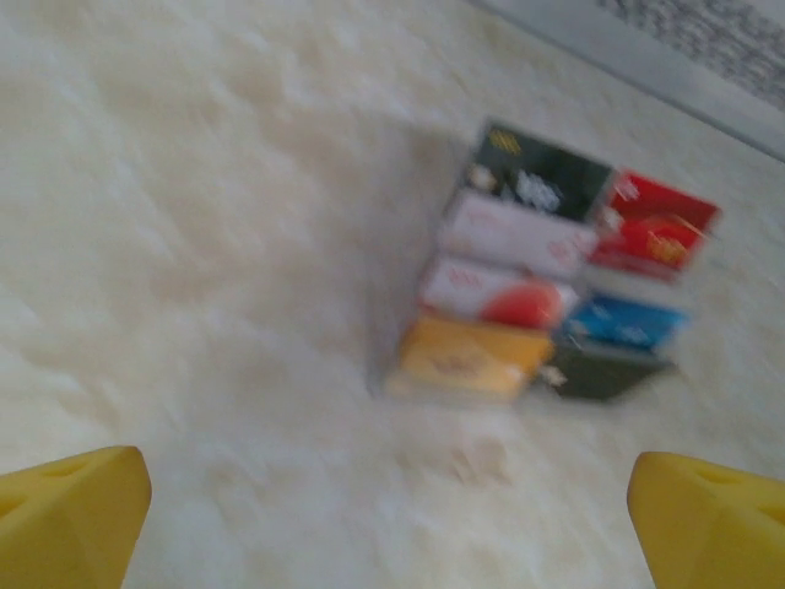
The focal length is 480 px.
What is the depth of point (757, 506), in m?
0.070
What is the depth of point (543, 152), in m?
0.240
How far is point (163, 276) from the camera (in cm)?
24.5
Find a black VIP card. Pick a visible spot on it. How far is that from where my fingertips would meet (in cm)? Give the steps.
Where the fingertips would meet: pixel (388, 474), depth ≈ 9.4 cm
Black VIP card: pixel (530, 172), depth ≈ 24.3 cm
Forward = object depth - fingertip depth = 24.3 - 9.4 = 14.9 cm
Right of the fingertips ≈ 7.3 cm
Down from the fingertips ≈ -9.8 cm
Distance = √(forward² + right² + down²) = √(14.9² + 7.3² + (-9.8)²) = 19.3 cm
